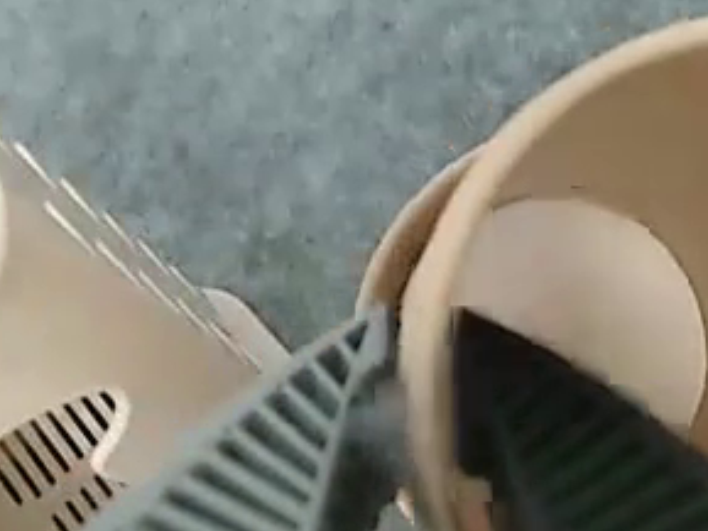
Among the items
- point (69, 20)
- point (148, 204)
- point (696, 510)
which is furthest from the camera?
point (69, 20)

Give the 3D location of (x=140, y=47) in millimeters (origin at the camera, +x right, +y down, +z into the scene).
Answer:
(-64, -66, 340)

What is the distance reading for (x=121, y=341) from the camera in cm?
17.1

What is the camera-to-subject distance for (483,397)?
0.114m

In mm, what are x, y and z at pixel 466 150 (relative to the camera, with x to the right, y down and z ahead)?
(30, -31, 298)

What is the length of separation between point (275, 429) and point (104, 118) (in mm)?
244

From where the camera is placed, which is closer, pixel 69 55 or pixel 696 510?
pixel 696 510

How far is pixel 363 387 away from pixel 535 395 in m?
0.017

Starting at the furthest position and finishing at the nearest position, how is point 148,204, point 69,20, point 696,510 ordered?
point 69,20 > point 148,204 > point 696,510

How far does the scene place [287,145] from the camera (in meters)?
0.315

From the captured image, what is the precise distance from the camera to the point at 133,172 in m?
0.326

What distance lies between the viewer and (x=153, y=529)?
0.320 ft

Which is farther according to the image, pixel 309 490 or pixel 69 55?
pixel 69 55

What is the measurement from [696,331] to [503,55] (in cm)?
13.9

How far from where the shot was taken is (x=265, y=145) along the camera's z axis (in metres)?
0.317

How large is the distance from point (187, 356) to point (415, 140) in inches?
5.03

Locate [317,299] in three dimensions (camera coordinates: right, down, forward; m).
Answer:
(-0.010, 0.009, 0.297)

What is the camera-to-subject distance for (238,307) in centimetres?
29.6

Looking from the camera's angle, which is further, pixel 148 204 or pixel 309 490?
pixel 148 204

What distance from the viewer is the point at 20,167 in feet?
0.568

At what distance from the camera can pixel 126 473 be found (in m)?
0.194

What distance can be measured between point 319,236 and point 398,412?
0.189 m

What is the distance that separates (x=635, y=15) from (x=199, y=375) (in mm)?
168
